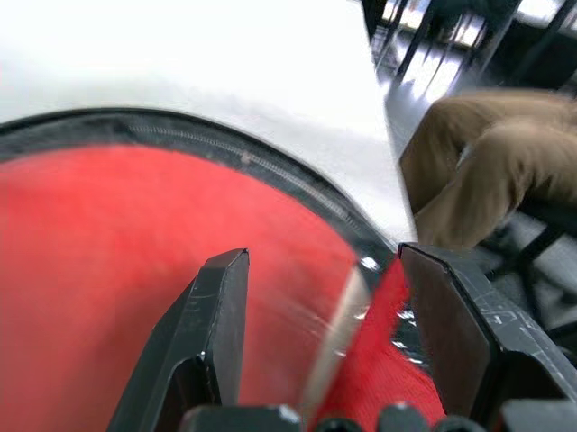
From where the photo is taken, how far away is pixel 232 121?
21.9 centimetres

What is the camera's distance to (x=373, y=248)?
160 millimetres

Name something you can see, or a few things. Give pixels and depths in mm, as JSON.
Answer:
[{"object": "table tennis paddle", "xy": [100, 270], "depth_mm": 119}]

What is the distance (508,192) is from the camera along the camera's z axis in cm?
74.2

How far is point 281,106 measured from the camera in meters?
0.25

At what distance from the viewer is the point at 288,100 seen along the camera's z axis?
262mm

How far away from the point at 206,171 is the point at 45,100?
0.323 feet

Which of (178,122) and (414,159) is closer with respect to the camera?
(178,122)

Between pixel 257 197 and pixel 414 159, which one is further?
pixel 414 159

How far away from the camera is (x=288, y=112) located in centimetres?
24.8

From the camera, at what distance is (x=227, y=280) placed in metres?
0.08

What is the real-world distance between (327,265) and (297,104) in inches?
6.05

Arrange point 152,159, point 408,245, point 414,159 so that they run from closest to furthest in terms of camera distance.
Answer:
point 408,245, point 152,159, point 414,159

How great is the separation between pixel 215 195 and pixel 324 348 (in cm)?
8.2

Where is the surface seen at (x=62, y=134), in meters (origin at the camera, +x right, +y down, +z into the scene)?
(-0.105, -0.039, 0.164)

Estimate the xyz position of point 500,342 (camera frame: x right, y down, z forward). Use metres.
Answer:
(0.037, 0.022, 0.062)

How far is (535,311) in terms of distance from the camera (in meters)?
0.87
